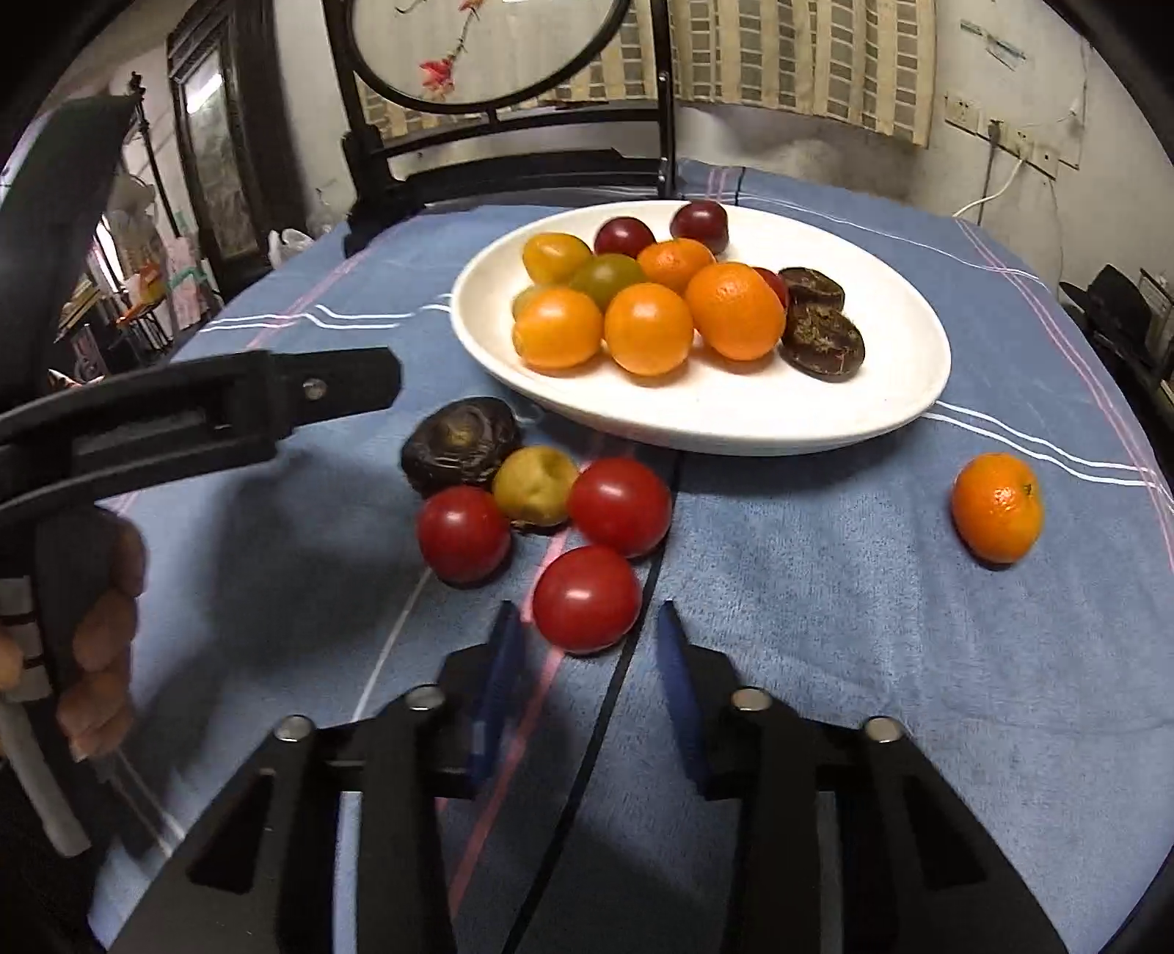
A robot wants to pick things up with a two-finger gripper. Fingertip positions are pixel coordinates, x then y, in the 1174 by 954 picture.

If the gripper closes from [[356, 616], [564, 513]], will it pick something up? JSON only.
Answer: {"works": false, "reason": "misses"}

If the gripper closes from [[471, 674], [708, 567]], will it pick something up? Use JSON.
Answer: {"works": true}

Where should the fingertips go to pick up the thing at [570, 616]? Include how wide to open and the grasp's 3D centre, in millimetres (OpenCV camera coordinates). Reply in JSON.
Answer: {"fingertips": [[462, 636], [713, 578]], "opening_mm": 76, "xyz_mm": [0, 32, 127]}

